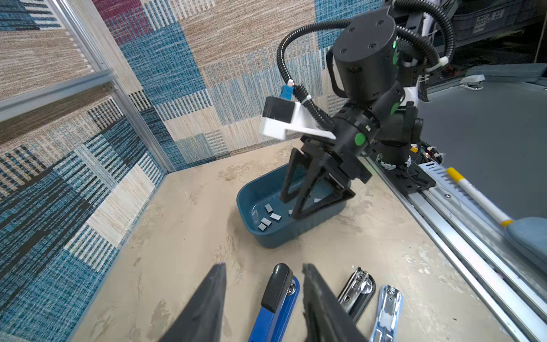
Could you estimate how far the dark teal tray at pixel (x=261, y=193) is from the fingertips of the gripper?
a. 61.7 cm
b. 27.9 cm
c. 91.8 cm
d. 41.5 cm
d
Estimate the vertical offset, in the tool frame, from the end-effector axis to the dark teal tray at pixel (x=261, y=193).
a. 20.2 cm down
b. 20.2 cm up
a
